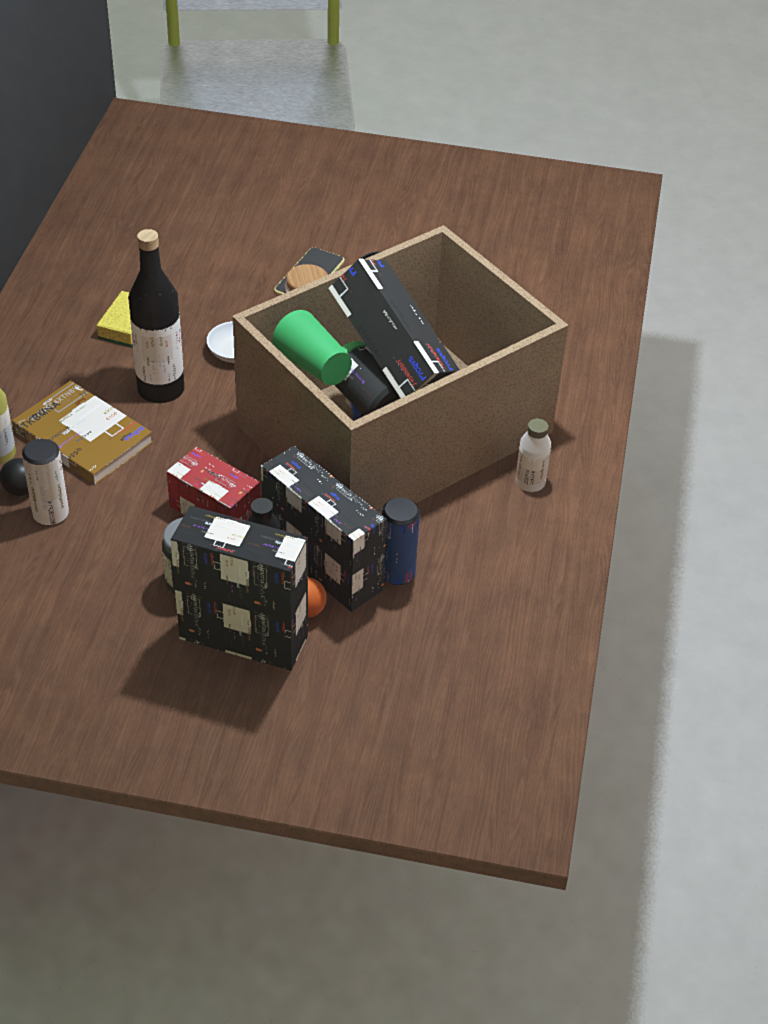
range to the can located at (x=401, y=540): 2.26 meters
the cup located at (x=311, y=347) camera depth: 2.36 meters
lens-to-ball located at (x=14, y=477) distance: 2.39 meters
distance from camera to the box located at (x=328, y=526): 2.22 meters
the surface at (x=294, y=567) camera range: 2.09 meters
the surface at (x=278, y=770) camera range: 2.11 meters
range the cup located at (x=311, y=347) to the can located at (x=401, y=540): 0.32 meters
